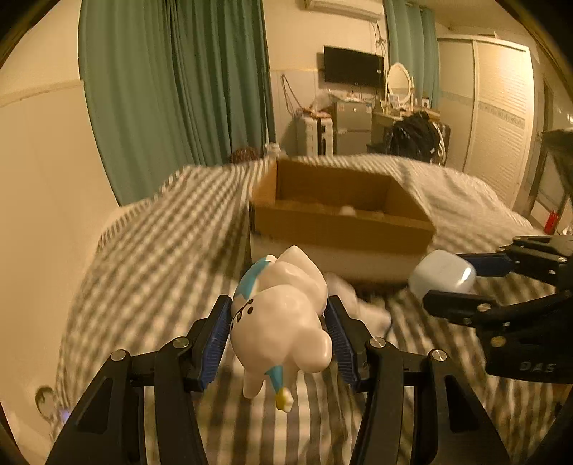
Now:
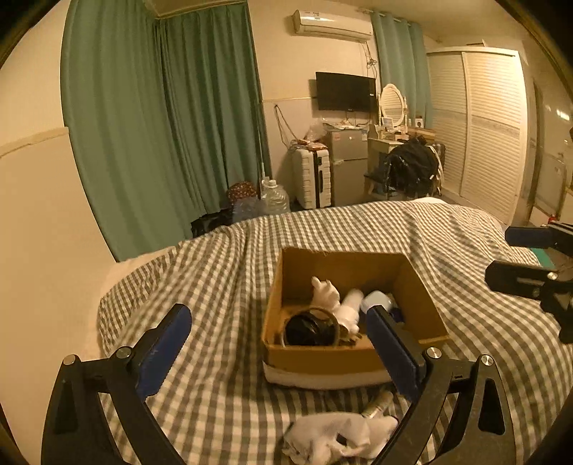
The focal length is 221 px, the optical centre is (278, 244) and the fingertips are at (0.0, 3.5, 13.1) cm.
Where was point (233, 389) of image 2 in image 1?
[216, 269]
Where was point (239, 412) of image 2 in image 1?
[218, 288]
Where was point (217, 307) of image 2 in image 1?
[212, 211]
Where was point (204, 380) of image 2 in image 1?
[190, 258]
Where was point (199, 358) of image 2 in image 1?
[188, 247]
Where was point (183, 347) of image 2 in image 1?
[176, 234]
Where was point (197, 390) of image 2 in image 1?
[181, 265]
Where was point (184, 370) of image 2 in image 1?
[172, 251]
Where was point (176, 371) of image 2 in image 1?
[165, 252]
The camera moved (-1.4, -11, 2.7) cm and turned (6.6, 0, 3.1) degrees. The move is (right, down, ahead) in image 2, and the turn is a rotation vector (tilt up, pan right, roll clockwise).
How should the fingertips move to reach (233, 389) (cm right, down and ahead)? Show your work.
Same point in image 1: (216, 269)
Lens distortion: too large to triangulate
Estimated depth ≈ 21.3 cm
Right of the camera ≈ -5.2 cm
Down from the camera ≈ 17.0 cm
Offset = (right, down, depth) − fingertips = (-5.2, 17.0, 21.3) − (0.0, 3.5, 13.1) = (-5.2, 13.5, 8.2) cm
Is that point where the fingertips would close? no
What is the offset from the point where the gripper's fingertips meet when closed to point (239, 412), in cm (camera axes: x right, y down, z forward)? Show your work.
Same point in image 1: (218, 288)
Lens distortion: too large to triangulate
Estimated depth ≈ 18.5 cm
Right of the camera ≈ -4.2 cm
Down from the camera ≈ 18.3 cm
Offset = (right, down, depth) − fingertips = (-4.2, 18.3, 18.5) − (0.0, 3.5, 13.1) = (-4.2, 14.8, 5.4) cm
Is that point where the fingertips would close? no
